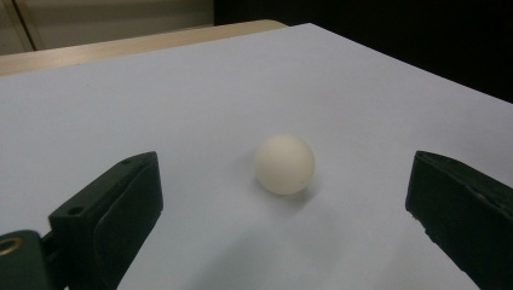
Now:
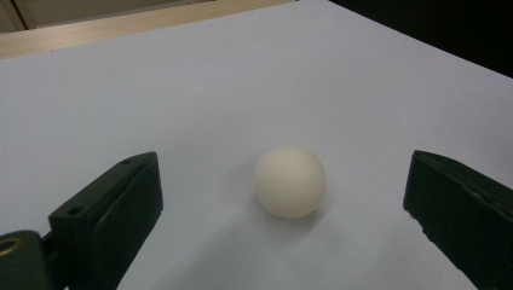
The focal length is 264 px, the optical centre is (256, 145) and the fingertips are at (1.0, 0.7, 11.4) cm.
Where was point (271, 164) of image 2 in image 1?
[269, 148]
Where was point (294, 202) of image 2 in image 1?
[289, 178]
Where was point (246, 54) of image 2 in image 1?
[245, 69]
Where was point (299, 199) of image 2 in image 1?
[293, 175]
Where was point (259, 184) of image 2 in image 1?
[259, 168]
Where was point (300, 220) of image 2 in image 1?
[295, 197]
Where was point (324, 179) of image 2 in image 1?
[313, 162]
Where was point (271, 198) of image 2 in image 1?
[269, 176]
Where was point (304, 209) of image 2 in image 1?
[297, 186]
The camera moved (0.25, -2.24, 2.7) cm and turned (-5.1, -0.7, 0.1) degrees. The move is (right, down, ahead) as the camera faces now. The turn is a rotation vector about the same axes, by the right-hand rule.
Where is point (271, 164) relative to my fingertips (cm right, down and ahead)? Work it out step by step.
In image 1: (269, 148)
Lens distortion: small
With the camera's turn undone = (269, 148) rotated by (5.1, 0.7, -0.1) degrees = (272, 124)
Disparity in y = 124 - 164 = -40 px
Pixels from centre = 124 - 145 = -21 px
Depth = (focal length * move down - pixels from centre * move ahead) / disparity = (264 * (-2.24) - (-21) * 2.7) / (-40) = (-591.36 - (-56.7)) / (-40) = -534.66 / (-40) = 13.4 cm
Right of the camera = (x - centre x) * depth / focal length = (271 - 256) * 13.4 / 264 = 0.8 cm
Down from the camera = (y - centre y) * depth / focal length = (164 - 145) * 13.4 / 264 = 1.0 cm
Offset = (right, down, depth) - fingertips = (0.8, 1.0, 13.4) - (1.0, 0.7, 11.4) = (-0.2, 0.3, 2.0) cm
Between the fingers? no
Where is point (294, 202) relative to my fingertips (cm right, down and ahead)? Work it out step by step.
In image 1: (289, 178)
Lens distortion: small
With the camera's turn undone = (289, 178) rotated by (5.1, 0.7, -0.1) degrees = (292, 154)
Disparity in y = 154 - 202 = -48 px
Pixels from centre = 154 - 145 = 9 px
Depth = (focal length * move down - pixels from centre * move ahead) / disparity = (264 * (-2.24) - 9 * 2.7) / (-48) = (-591.36 - 24.3) / (-48) = -615.66 / (-48) = 12.8 cm
Right of the camera = (x - centre x) * depth / focal length = (294 - 256) * 12.8 / 264 = 1.8 cm
Down from the camera = (y - centre y) * depth / focal length = (202 - 145) * 12.8 / 264 = 2.8 cm
Offset = (right, down, depth) - fingertips = (1.8, 2.8, 12.8) - (1.0, 0.7, 11.4) = (0.8, 2.1, 1.4) cm
Between the fingers? no
